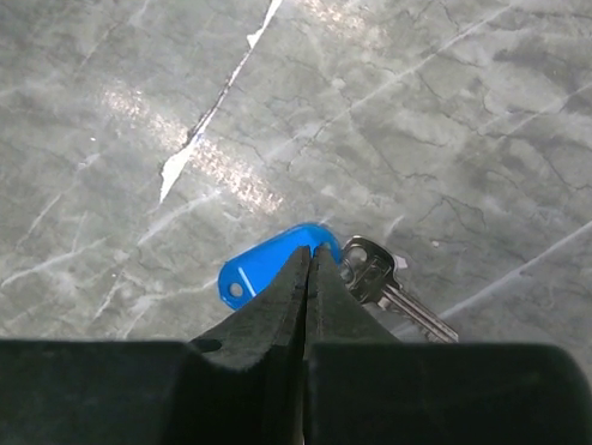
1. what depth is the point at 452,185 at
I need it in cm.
15.8 cm
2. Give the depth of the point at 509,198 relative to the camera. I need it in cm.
15.4 cm
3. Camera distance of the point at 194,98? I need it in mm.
171 mm
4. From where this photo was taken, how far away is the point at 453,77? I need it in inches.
5.9 in
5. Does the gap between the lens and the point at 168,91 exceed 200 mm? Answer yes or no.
no
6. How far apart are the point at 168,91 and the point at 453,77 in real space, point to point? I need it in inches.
4.0 in
